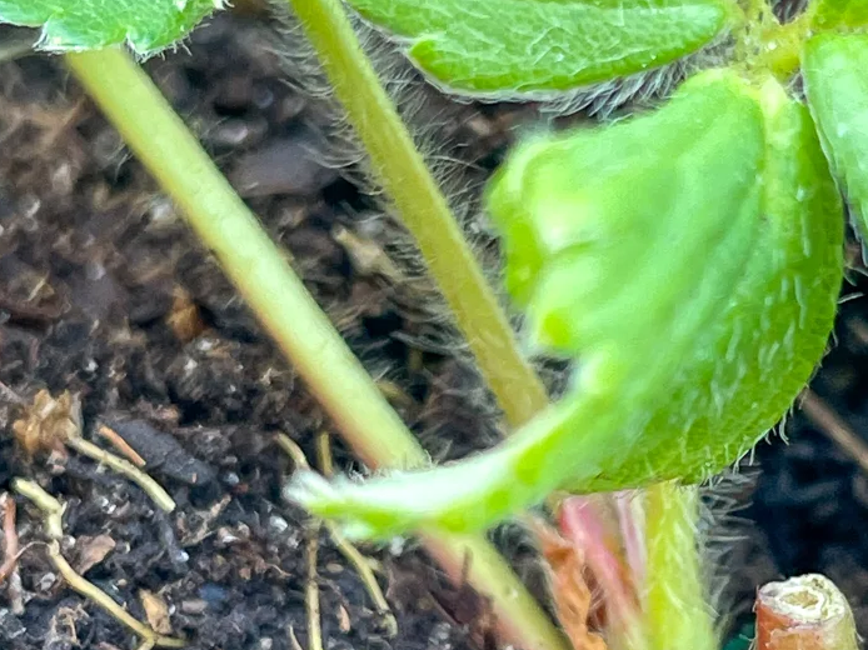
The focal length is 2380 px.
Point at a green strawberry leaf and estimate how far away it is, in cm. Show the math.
Pixel: (644, 304)
Opposite edges: (402, 533), (807, 114)
Apparent size = √((807 − 402)² + (533 − 114)²) = 583 px
Physical size ≈ 3.1 cm
Distance = focal length × physical size ÷ apparent size = 2380 × 3.1 ÷ 583 = 12.7 cm
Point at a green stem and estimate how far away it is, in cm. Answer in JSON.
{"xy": [300, 329], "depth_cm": 17.2}
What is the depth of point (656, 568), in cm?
16.6
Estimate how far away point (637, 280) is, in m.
0.121
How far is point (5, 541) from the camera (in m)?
0.162
